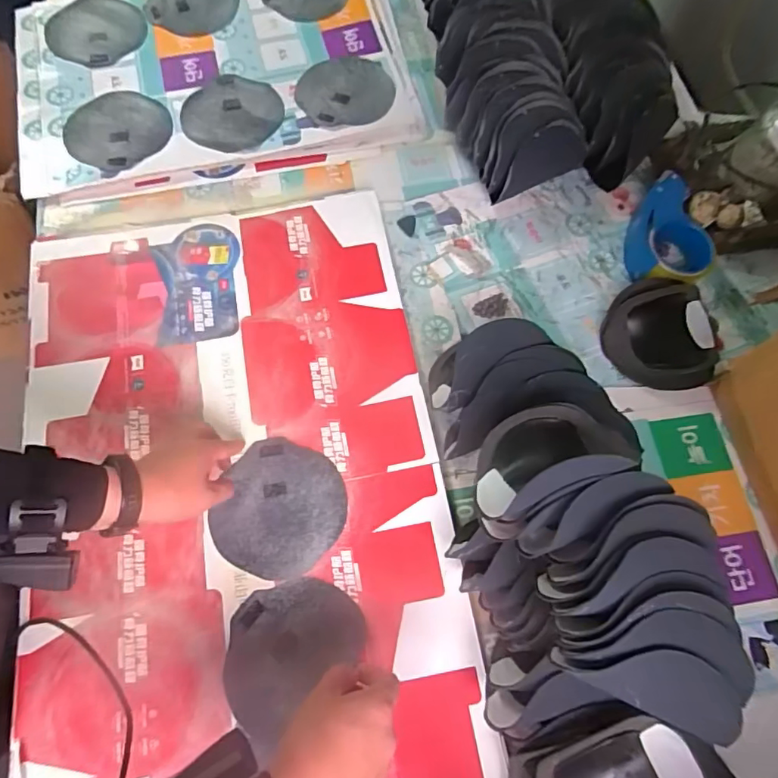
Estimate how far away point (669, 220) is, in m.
0.677
